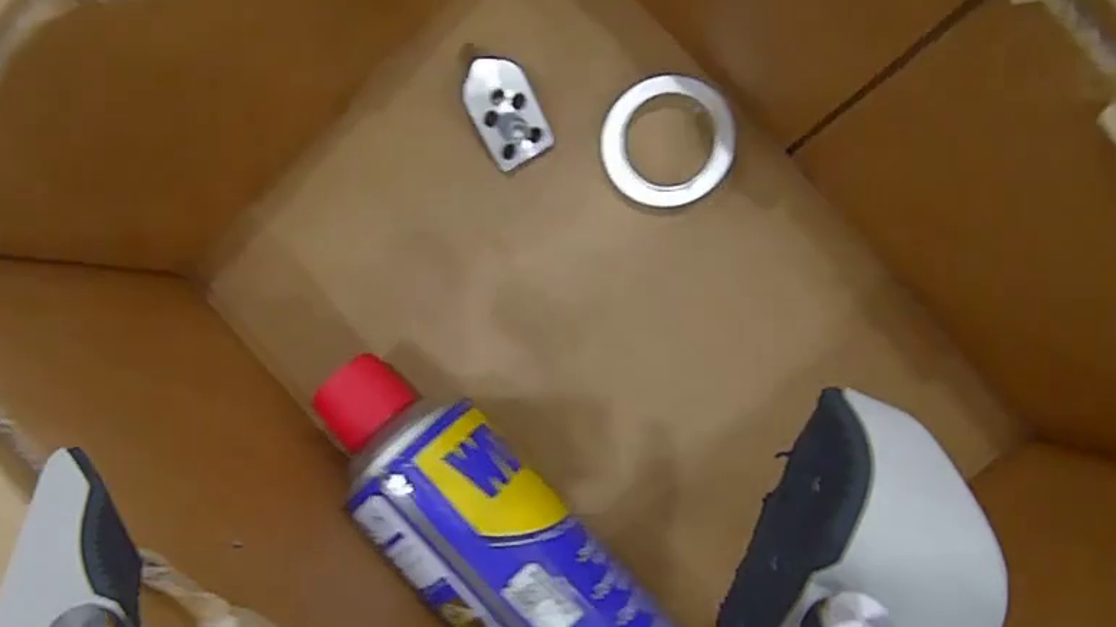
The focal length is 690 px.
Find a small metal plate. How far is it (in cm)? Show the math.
Pixel: (500, 100)
Endpoints: (479, 58), (527, 160)
Size in pixels = sqrt((527 - 479)^2 + (160 - 58)^2) = 113 px
Physical size ≈ 4.2 cm
Distance = focal length * physical size / size in pixels = 690 * 4.2 / 113 = 25.6 cm
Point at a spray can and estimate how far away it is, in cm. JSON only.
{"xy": [487, 544], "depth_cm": 23.6}
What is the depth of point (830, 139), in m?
0.23
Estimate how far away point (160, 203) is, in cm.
25.2
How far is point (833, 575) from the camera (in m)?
0.08
